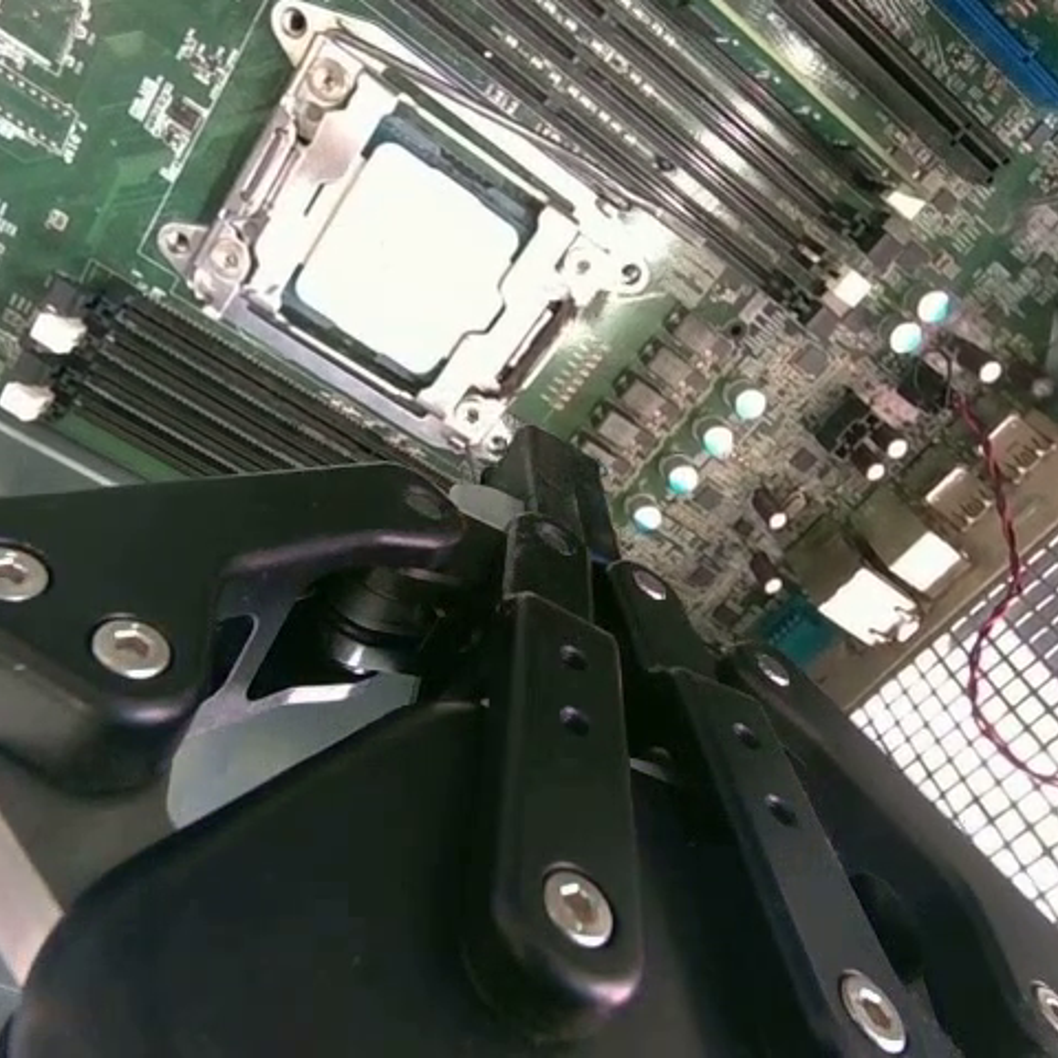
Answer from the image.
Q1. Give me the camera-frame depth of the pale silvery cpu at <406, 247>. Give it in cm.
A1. 20.6 cm

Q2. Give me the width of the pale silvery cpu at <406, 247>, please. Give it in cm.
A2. 4.4 cm

